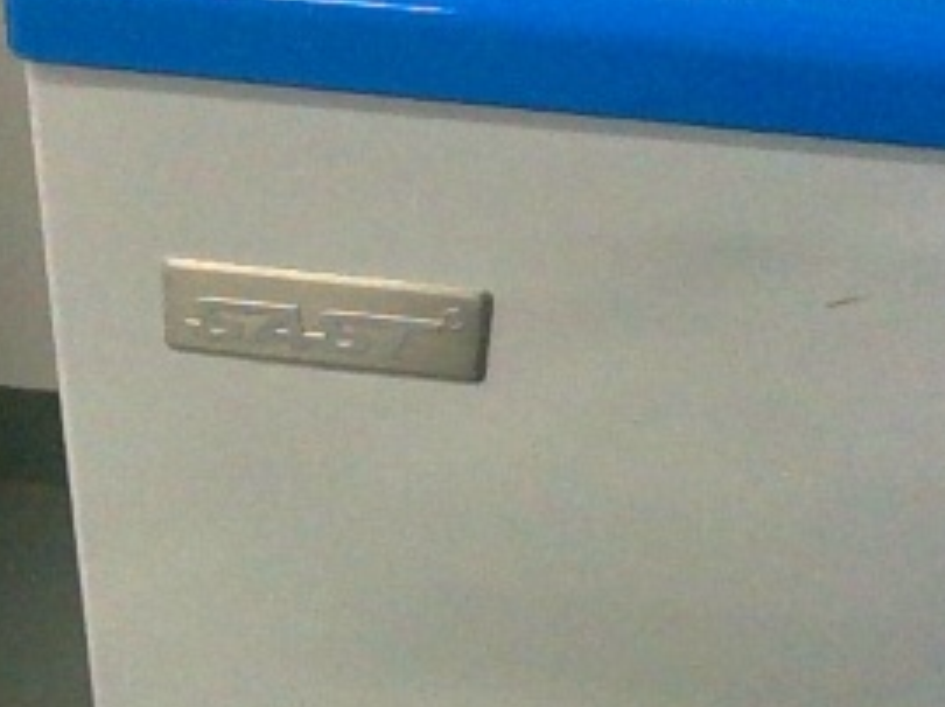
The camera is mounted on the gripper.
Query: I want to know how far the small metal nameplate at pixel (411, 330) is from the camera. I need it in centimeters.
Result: 30.9 cm
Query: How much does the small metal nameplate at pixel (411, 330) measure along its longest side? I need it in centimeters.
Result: 7.3 cm
